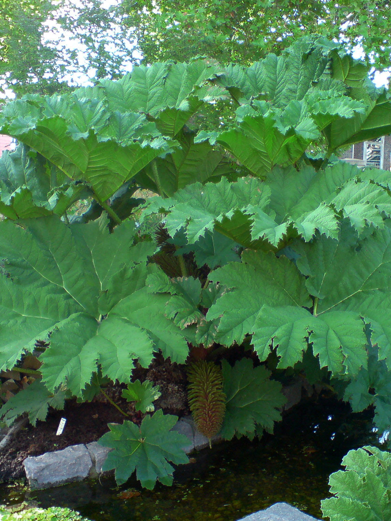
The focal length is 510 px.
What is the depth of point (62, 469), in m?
2.270
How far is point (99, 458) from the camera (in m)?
2.371
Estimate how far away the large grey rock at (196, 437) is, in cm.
257.8
